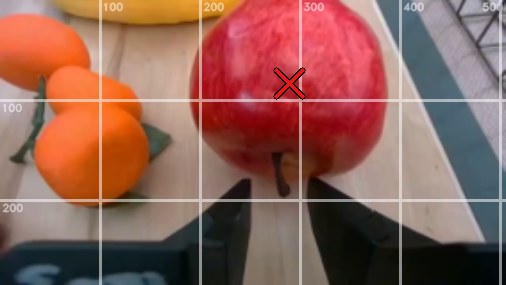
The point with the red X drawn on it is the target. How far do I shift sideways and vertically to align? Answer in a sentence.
Aiming the tool tip at the point with the red X drawn on it without moving forward requires 0.0 centimeters right and 4.5 centimeters up.
